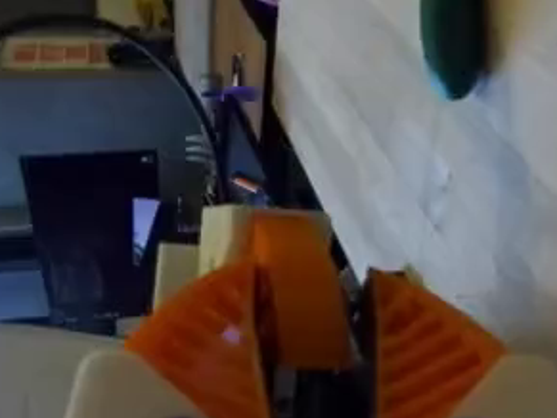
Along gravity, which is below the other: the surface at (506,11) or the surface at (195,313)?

The surface at (506,11)

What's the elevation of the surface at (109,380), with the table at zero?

205 mm

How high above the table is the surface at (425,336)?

147 mm

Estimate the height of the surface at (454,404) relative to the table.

150 mm

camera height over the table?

203 mm

